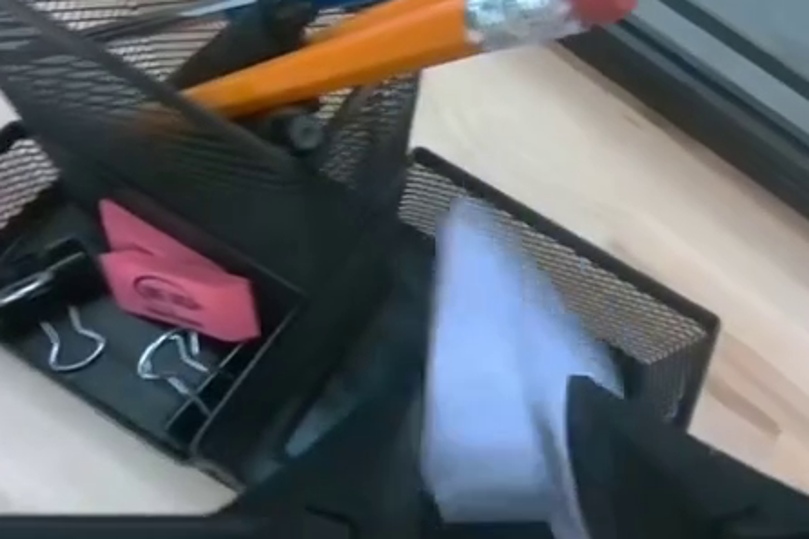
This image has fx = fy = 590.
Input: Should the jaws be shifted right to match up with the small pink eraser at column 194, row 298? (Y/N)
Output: N
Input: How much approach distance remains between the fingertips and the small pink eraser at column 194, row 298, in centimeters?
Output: Around 6.3 cm to go.
